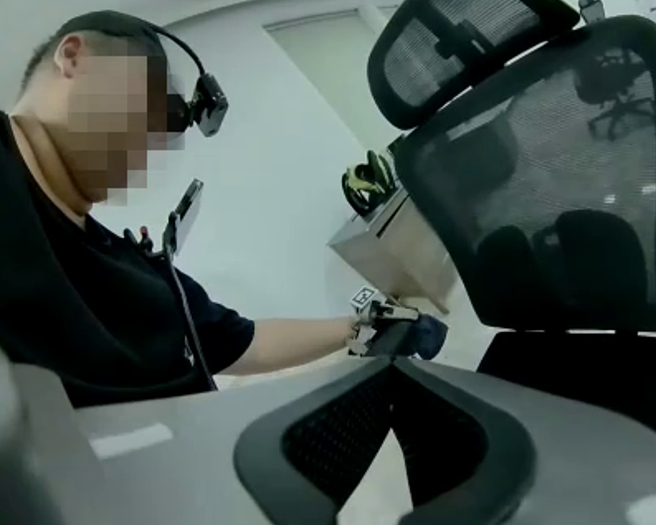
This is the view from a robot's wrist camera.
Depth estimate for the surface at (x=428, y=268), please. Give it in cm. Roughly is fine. Around 139 cm.
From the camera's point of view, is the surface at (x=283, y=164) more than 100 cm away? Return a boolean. True
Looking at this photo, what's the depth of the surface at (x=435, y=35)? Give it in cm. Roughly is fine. Around 26 cm.
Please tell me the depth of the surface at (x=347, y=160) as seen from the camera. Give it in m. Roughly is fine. Around 1.91 m.
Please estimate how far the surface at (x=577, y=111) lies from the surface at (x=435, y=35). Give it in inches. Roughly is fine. Around 9 in.
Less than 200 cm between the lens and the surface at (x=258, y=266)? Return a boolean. True
